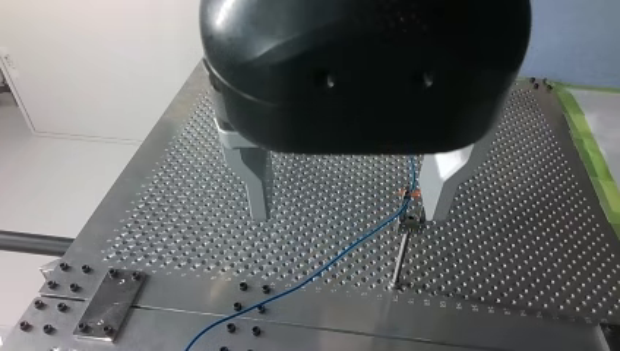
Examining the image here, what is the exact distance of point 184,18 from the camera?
1.532 metres

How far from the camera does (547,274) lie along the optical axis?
1.997ft

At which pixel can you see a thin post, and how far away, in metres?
(399, 259), 0.556 metres

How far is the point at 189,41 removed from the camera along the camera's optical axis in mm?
1588

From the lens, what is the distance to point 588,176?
772 mm

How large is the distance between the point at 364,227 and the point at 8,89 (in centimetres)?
215.8

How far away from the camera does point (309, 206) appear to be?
2.288ft

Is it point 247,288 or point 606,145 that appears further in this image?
point 606,145

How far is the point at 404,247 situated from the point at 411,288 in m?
0.076

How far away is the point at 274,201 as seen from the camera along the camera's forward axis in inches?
27.77

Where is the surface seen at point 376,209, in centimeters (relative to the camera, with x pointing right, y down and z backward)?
(9.6, 3.2, -69.6)

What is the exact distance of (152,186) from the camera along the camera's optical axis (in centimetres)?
72.2

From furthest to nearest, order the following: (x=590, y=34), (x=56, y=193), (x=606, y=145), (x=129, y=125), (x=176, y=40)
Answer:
(x=129, y=125) → (x=56, y=193) → (x=176, y=40) → (x=590, y=34) → (x=606, y=145)

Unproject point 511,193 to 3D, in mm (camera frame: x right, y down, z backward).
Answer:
(322, 7, -733)

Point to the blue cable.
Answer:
(328,265)

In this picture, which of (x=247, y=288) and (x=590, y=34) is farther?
(x=590, y=34)

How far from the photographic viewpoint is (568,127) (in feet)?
2.906

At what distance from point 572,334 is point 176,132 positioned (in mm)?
706

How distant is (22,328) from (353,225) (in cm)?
44.1
